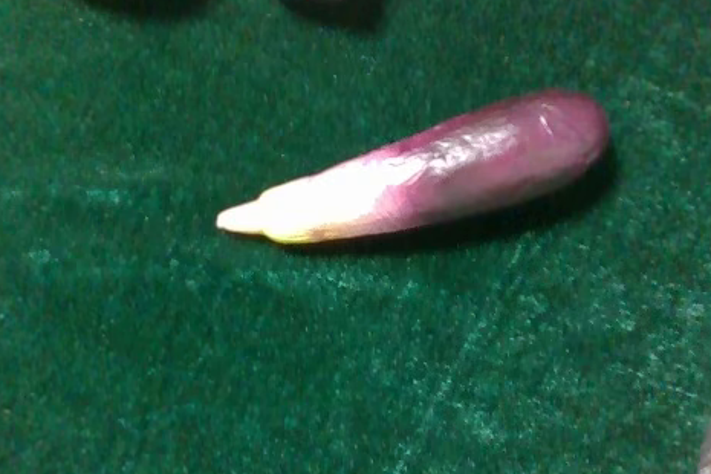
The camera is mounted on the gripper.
Tell me how long the vegetable at (494, 158) is, end to end. (in inches)
~6.0 in
From this photo, how wide is the vegetable at (494, 158)? (in inches)
~1.5 in
How much distance separates the camera from the vegetable at (494, 158)? (in inches)
~15.4 in
